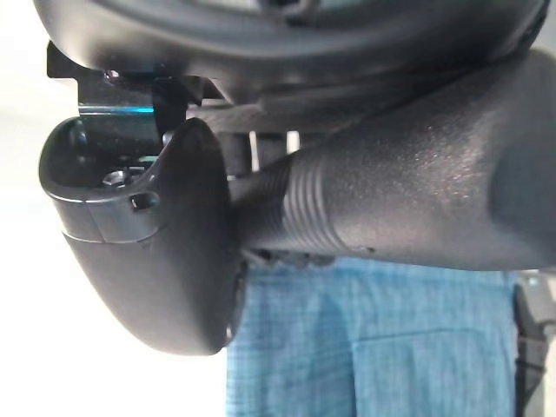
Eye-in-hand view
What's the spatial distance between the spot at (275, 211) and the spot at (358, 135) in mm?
28

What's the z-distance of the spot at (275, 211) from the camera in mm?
70

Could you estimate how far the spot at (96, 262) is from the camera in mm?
60

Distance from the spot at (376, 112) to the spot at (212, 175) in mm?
44

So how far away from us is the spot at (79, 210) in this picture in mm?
51

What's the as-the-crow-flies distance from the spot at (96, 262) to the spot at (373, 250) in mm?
64

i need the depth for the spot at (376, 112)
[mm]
65

